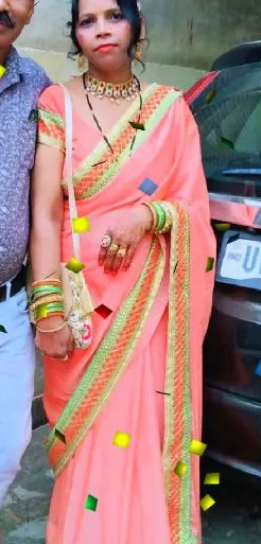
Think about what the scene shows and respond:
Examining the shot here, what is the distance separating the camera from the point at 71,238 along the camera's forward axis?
218 cm

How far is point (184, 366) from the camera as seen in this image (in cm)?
226

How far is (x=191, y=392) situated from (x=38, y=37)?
249 centimetres

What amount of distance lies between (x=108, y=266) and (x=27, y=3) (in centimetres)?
77

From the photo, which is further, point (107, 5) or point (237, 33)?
point (237, 33)

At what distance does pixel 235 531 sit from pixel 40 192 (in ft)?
4.91

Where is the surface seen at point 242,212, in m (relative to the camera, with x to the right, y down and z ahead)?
(0.35, -0.18, 2.31)

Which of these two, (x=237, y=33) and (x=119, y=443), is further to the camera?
(x=237, y=33)

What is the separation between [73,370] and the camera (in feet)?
7.38

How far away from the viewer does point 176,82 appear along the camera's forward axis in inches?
213

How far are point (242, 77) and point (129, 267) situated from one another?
3.15 ft

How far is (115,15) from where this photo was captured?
2.11 m

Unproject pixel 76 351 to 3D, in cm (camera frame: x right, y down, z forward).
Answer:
(-16, 24, 223)

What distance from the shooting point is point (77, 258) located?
2168 mm

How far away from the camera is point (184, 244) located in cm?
221

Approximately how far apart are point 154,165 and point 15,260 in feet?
1.60

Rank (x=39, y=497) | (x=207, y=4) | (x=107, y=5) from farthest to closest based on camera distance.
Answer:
(x=207, y=4) → (x=39, y=497) → (x=107, y=5)

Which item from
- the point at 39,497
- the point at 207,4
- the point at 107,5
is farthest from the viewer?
the point at 207,4

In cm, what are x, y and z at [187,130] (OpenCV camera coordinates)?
(17, -43, 228)

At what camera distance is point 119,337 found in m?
2.20

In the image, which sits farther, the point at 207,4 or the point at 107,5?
the point at 207,4

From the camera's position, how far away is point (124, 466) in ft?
7.18

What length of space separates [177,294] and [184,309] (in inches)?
2.0
